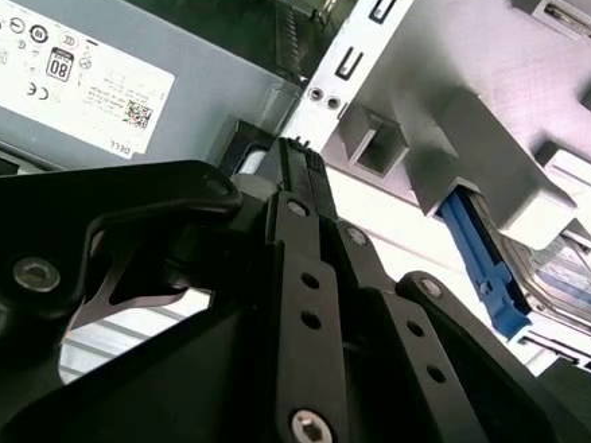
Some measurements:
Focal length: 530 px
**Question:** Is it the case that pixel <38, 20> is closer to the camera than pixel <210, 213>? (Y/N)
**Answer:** N

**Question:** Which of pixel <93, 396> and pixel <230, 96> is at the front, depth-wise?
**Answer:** Pixel <93, 396>

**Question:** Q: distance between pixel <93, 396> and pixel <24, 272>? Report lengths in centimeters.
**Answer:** Approx. 2.1 centimetres

